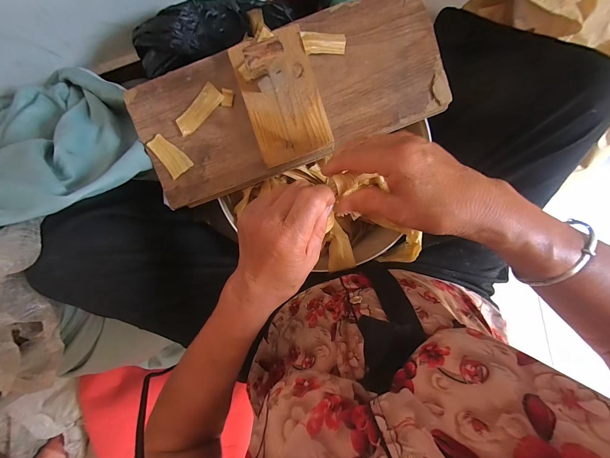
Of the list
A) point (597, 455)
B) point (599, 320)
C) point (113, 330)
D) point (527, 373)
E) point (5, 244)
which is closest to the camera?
point (597, 455)

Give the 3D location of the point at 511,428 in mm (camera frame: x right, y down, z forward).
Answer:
(124, 120, 164)

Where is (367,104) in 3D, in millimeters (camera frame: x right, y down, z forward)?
(80, -159, 348)

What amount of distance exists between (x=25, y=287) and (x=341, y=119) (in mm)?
416

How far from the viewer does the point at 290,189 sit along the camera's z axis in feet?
0.758

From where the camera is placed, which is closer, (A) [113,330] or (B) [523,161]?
(B) [523,161]

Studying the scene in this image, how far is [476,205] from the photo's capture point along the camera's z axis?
0.669ft

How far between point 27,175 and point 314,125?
0.325 m

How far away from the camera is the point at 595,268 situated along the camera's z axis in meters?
0.208

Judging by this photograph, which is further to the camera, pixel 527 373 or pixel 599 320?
pixel 599 320

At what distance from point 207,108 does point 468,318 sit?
15.82 inches

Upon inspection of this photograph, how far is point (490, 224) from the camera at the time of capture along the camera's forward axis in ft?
0.669

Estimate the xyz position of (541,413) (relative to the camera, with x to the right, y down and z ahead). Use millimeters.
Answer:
(136, 106, 157)

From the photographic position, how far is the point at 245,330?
25.3cm

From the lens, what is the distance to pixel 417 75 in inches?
13.58

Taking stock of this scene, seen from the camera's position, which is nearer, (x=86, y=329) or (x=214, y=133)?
(x=214, y=133)

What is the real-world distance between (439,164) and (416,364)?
15.9cm

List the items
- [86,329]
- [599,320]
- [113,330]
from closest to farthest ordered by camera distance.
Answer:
[599,320] → [86,329] → [113,330]

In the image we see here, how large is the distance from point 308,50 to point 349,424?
0.372 metres

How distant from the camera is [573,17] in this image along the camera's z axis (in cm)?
34.1

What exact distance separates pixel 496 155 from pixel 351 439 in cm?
35.9

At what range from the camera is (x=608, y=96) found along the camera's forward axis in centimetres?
29.6

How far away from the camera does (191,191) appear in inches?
14.34
